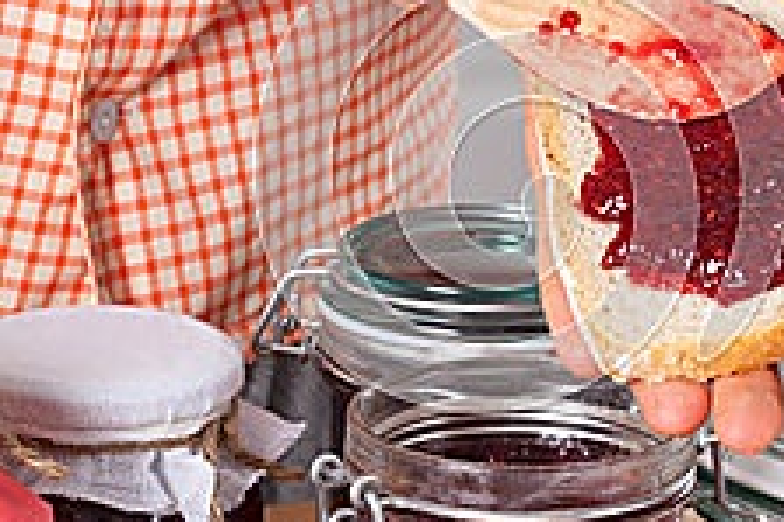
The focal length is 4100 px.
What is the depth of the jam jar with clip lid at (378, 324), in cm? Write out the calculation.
Edges: (246, 375), (524, 227)
Physical size ≈ 8.5 cm
Apparent size = √((524 − 246)² + (375 − 227)²) = 315 px
Distance from the camera = focal length × physical size / apparent size = 4100 × 8.5 / 315 = 110.6 cm
